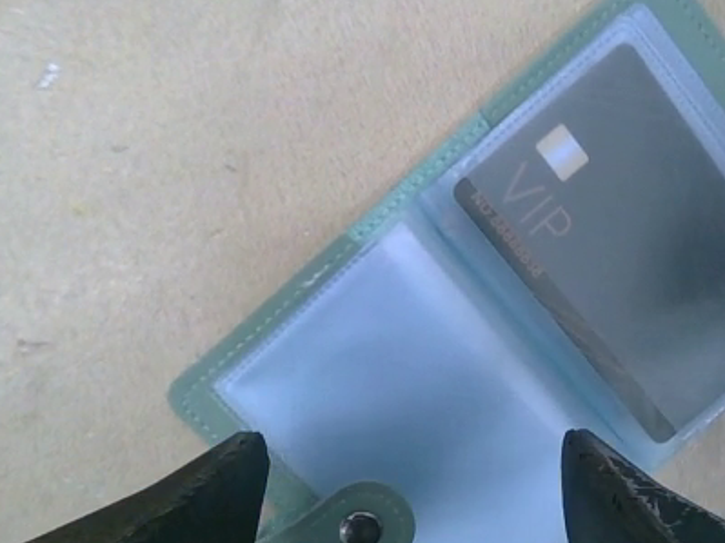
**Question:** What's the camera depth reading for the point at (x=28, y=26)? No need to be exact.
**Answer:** 17 cm.

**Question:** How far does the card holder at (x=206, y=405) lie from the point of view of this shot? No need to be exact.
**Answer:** 17 cm.

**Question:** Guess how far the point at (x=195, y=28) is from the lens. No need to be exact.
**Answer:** 17 cm.

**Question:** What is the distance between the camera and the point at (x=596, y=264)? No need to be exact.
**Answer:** 17 cm.

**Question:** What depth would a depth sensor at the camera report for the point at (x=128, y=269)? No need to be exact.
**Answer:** 17 cm.

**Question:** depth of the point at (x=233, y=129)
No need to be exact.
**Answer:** 17 cm.

